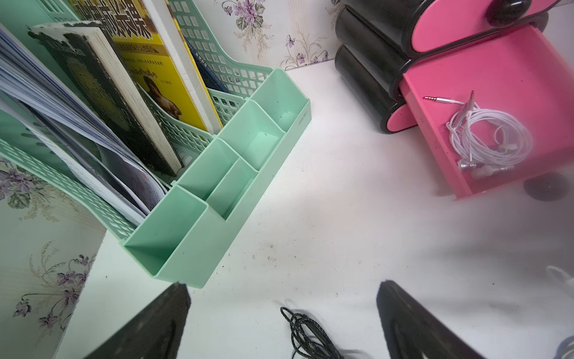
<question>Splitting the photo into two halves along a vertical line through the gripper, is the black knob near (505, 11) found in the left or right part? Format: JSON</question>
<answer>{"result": "right"}</answer>
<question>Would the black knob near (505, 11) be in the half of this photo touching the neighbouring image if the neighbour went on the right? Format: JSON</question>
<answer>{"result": "yes"}</answer>
